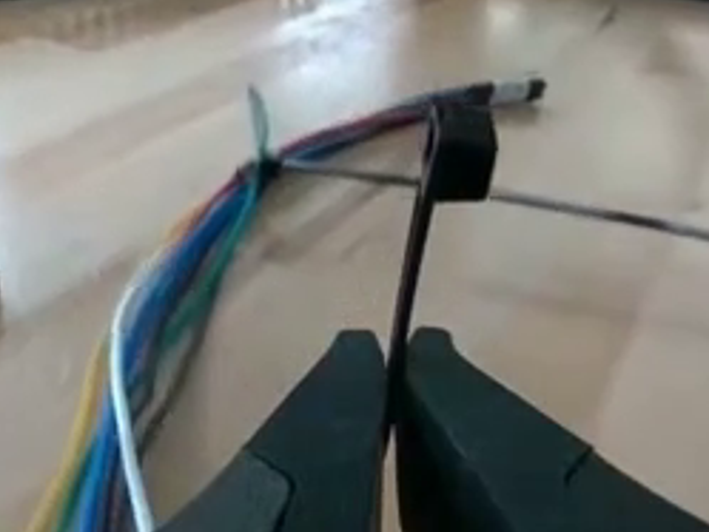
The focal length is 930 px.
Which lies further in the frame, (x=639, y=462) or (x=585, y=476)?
(x=639, y=462)

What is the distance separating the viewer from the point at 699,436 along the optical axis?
0.21 m

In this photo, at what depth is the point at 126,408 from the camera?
192 millimetres

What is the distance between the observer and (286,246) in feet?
0.89

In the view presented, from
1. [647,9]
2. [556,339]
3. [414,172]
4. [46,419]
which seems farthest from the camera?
[647,9]

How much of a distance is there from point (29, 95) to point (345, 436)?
326mm

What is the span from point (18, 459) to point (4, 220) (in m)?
0.11

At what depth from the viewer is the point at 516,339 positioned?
0.774 ft

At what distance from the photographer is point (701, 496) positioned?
19.1 cm

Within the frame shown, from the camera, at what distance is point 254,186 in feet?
0.97

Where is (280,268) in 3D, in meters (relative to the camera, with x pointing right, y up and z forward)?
(-0.021, -0.001, 0.258)

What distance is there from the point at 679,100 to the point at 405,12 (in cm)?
17.4

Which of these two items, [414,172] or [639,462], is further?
[414,172]

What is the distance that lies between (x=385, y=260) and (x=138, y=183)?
0.292ft

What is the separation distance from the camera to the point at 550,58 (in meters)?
0.46

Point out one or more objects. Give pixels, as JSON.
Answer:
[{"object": "cables", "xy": [186, 280]}, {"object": "thin black ziptie", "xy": [422, 237]}]

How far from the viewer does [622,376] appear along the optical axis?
226mm

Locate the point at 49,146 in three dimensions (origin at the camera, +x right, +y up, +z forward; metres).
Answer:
(-0.109, 0.043, 0.321)
